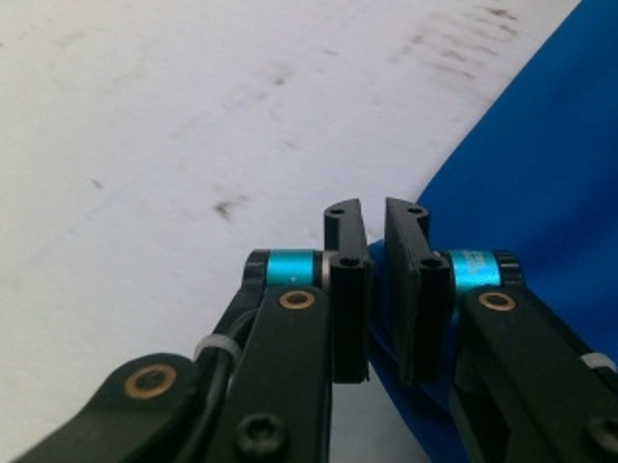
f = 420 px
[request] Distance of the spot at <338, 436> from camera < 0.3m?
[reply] yes
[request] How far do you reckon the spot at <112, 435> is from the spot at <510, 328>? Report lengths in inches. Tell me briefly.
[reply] The 3D distance between the spot at <112, 435> and the spot at <510, 328> comes to 2.3in.
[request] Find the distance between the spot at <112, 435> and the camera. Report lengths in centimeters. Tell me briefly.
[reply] The spot at <112, 435> appears at a camera distance of 5.0cm.
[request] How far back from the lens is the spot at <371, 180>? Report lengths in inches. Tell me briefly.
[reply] In camera coordinates, the spot at <371, 180> has a depth of 6.7in.
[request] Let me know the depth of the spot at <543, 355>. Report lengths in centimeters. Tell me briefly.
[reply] The distance between the lens and the spot at <543, 355> is 5.8cm.
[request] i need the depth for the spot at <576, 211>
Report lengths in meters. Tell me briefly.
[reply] Relative to the camera, the spot at <576, 211> sits at a depth of 0.139m.
